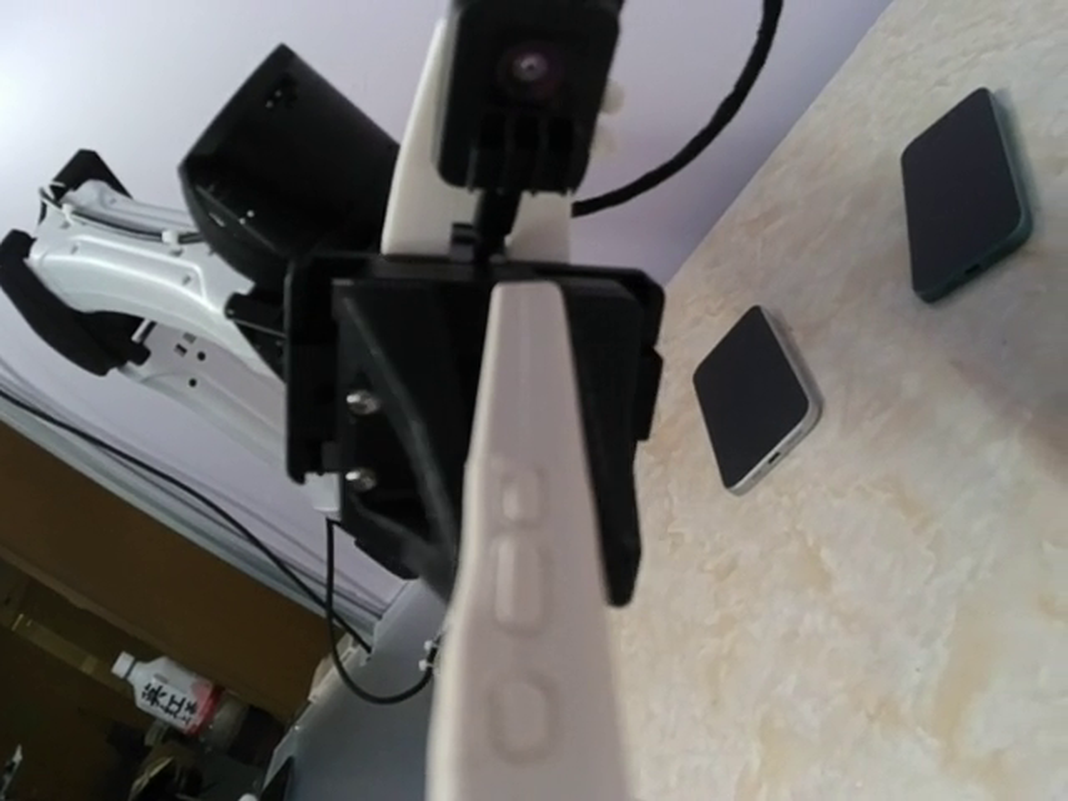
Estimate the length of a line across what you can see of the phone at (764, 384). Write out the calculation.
Actual size ≈ 7.5 cm
Endpoints: (709, 438), (795, 355)
Apparent size = sqrt((795 - 709)^2 + (438 - 355)^2) = 120 px
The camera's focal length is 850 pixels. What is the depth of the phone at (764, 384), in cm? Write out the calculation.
Distance = focal length * actual size / apparent size = 850 * 7.5 / 120 = 53.1 cm
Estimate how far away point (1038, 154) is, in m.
0.392
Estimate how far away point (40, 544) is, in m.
1.584
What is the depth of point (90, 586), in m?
1.600
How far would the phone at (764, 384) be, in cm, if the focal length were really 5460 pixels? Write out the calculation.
Distance = focal length * actual size / apparent size = 5460 * 7.5 / 120 = 341.2 cm
